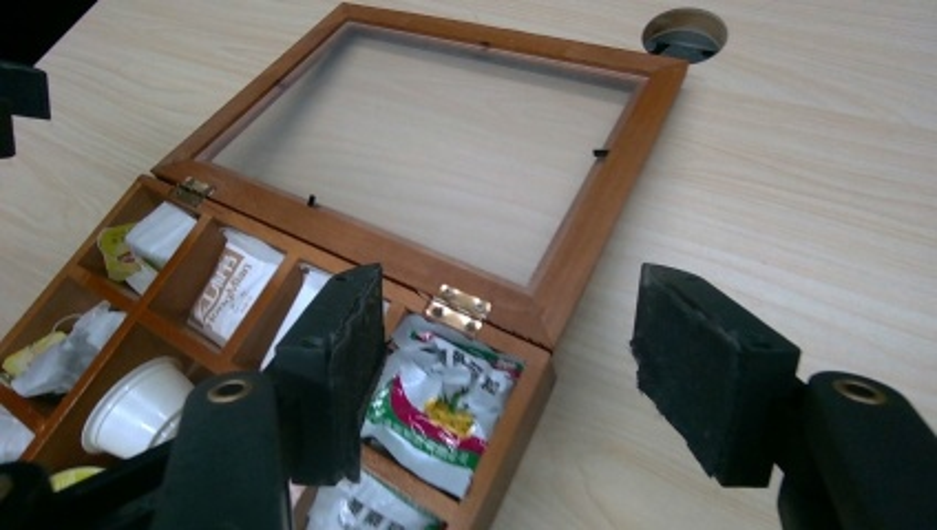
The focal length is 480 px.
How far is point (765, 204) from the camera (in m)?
0.24
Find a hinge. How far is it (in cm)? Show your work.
Position in the image: (460, 310)
Edge pixels: (433, 297), (483, 320)
Size in the image = √((483 - 433)² + (320 - 297)²) = 55 px
Actual size ≈ 2.4 cm
Depth = focal length × actual size / size in the image = 480 × 2.4 / 55 = 20.9 cm
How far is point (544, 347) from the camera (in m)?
0.19
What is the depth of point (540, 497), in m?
0.21
